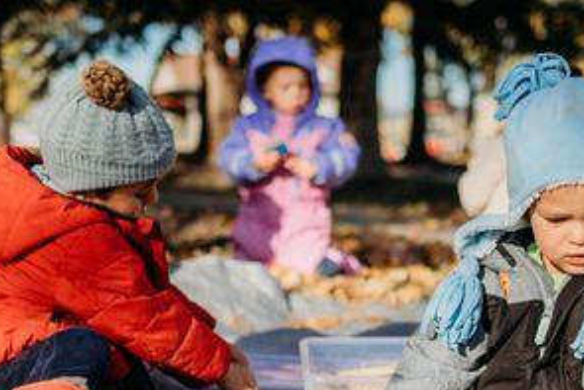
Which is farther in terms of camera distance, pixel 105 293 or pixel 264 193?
pixel 264 193

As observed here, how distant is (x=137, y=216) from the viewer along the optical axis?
2.92 metres

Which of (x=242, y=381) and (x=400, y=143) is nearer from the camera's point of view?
(x=242, y=381)

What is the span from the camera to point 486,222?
247cm

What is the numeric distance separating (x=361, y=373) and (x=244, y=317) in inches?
66.5

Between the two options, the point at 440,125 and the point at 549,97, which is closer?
the point at 549,97

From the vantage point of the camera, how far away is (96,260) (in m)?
2.77

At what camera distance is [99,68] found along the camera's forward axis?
2754mm

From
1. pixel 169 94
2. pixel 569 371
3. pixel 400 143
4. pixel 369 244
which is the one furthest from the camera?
pixel 400 143

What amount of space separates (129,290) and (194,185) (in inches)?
511

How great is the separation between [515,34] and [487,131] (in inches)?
277

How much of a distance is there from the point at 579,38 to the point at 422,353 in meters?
11.0

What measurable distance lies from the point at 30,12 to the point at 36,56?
1839mm

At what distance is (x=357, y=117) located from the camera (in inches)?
576

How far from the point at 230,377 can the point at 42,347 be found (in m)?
0.68

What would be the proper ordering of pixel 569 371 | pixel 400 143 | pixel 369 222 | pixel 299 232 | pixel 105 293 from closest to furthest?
pixel 569 371
pixel 105 293
pixel 299 232
pixel 369 222
pixel 400 143

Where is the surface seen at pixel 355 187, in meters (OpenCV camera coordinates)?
(0.81, -0.10, 13.87)

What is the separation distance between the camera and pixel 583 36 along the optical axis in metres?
12.8

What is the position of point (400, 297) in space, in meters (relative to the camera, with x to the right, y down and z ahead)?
(0.55, 0.52, 5.45)

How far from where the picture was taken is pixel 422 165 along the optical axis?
21215 mm

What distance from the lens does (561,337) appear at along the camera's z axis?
7.89ft

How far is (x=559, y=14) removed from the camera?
40.5ft

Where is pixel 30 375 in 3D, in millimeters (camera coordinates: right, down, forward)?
(-607, 420, 2567)
